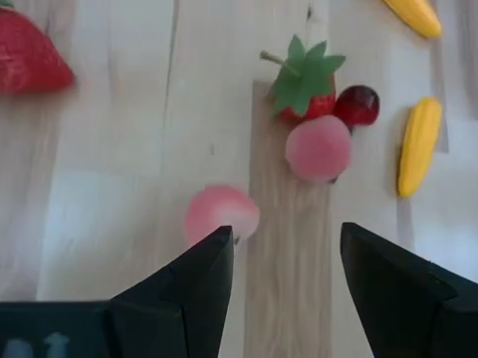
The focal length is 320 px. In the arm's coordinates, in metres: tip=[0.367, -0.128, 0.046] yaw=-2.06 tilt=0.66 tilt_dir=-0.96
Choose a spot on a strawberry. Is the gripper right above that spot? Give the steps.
Strawberry: at (303, 89)
Going straight down, the gripper lands at: (243, 244)
Gap right in the picture ~ 0.019 m
Gap up in the picture ~ 0.069 m
Picture right, in the arm's axes = (cos(yaw), sin(yaw)) = (cos(-2.06), sin(-2.06)) = (-0.470, -0.883)
Picture up, in the arm's axes = (-sin(yaw), cos(yaw)) = (0.883, -0.470)
Move = gap right * picture right + gap up * picture up = 0.019 * (-0.470, -0.883) + 0.069 * (0.883, -0.470) = (0.052, -0.049) m
Goal = tip + move = (0.367, -0.128) + (0.052, -0.049) = (0.419, -0.177) m
Length of the move = sqrt(0.052**2 + (-0.049)**2) = 0.071 m
Lined up (within 0.02 m)? 0.071 >= 0.02, so no
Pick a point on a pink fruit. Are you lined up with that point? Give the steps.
Pink fruit: at (318, 143)
Going straight down, the gripper lands at: (243, 244)
Gap right in the picture ~ 0.029 m
Gap up in the picture ~ 0.046 m
Picture right, in the arm's axes = (cos(yaw), sin(yaw)) = (cos(-2.06), sin(-2.06)) = (-0.470, -0.883)
Picture up, in the arm's axes = (-sin(yaw), cos(yaw)) = (0.883, -0.470)
Move = gap right * picture right + gap up * picture up = 0.029 * (-0.470, -0.883) + 0.046 * (0.883, -0.470) = (0.027, -0.047) m
Goal = tip + move = (0.367, -0.128) + (0.027, -0.047) = (0.394, -0.175) m
Length of the move = sqrt(0.027**2 + (-0.047)**2) = 0.054 m
Lined up (within 0.02 m)? 0.054 >= 0.02, so no
